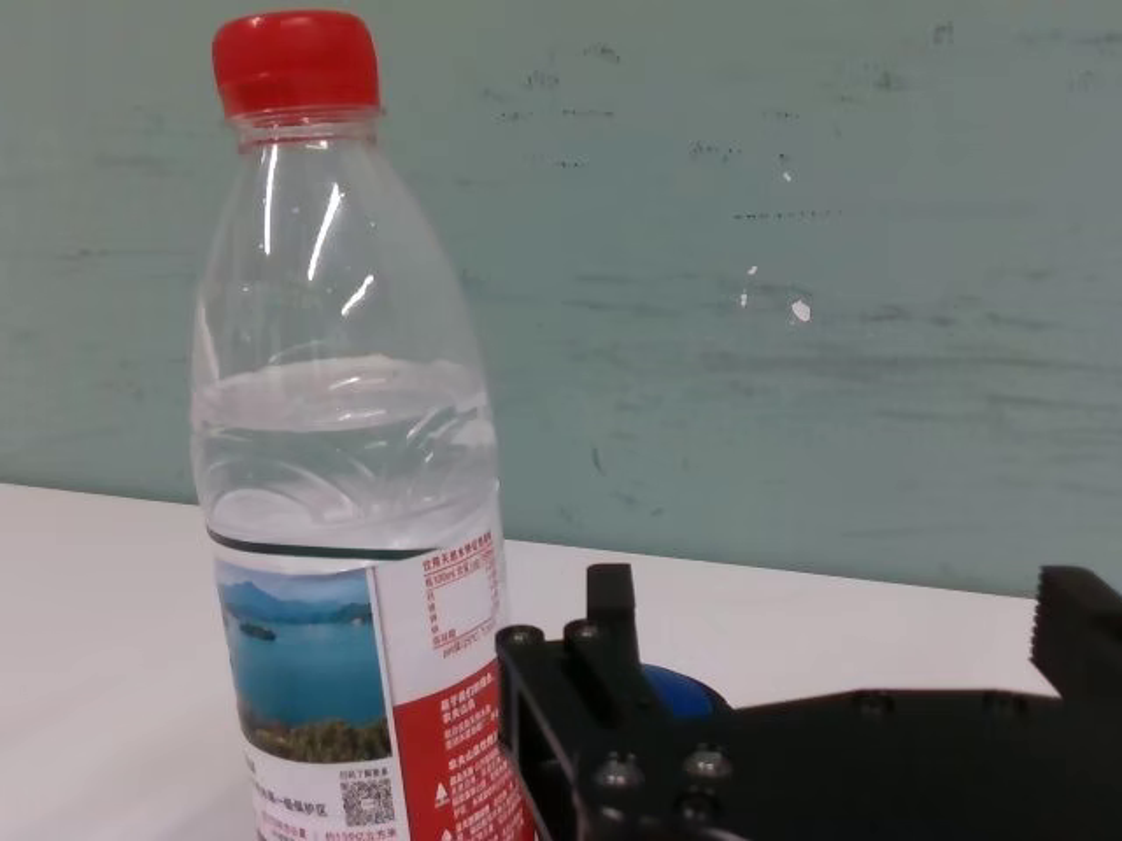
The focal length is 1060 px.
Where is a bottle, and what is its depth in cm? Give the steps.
Position in the image: (344, 437)
Edges: (193, 446), (490, 418)
Span in pixels = √((490 − 193)² + (446 − 418)²) = 298 px
Physical span ≈ 6.1 cm
Depth = focal length × physical span / span in pixels = 1060 × 6.1 / 298 = 21.7 cm
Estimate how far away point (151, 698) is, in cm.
42.6
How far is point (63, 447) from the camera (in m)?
0.719
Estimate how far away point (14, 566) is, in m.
0.586
